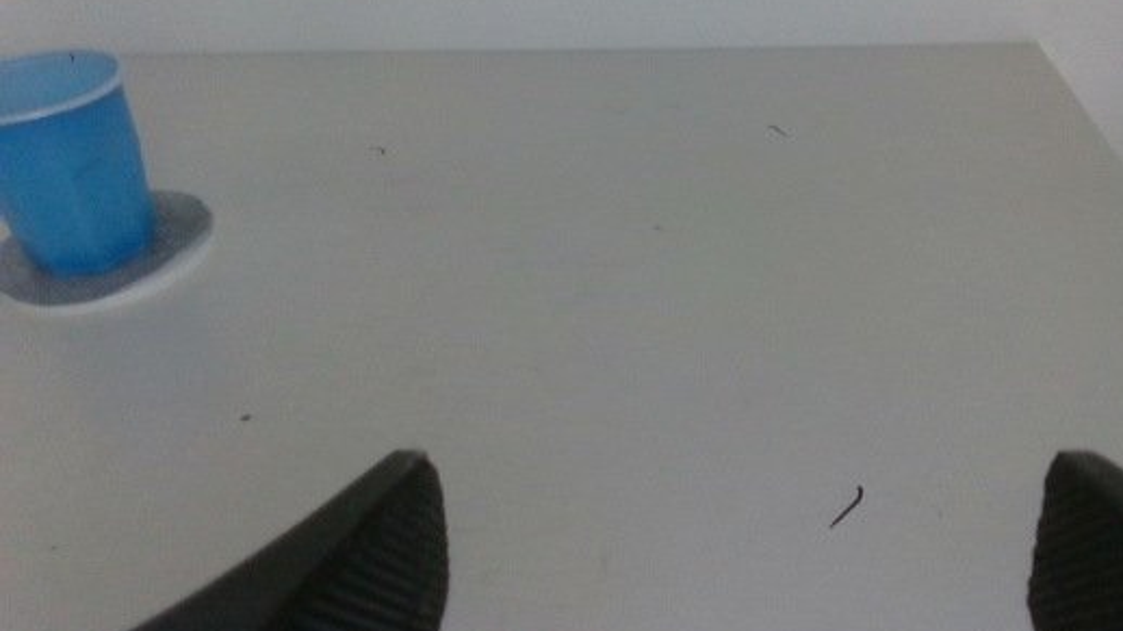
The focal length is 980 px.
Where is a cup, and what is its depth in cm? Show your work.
Pixel: (70, 159)
Endpoints: (76, 53), (76, 274)
Apparent size = 274 − 53 = 221 px
Physical size ≈ 9.2 cm
Distance from the camera = focal length × physical size / apparent size = 980 × 9.2 / 221 = 40.8 cm
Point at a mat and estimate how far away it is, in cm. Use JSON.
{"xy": [178, 230], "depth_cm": 45.1}
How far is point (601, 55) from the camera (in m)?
0.632
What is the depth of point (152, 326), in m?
0.393
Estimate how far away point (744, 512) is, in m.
0.300
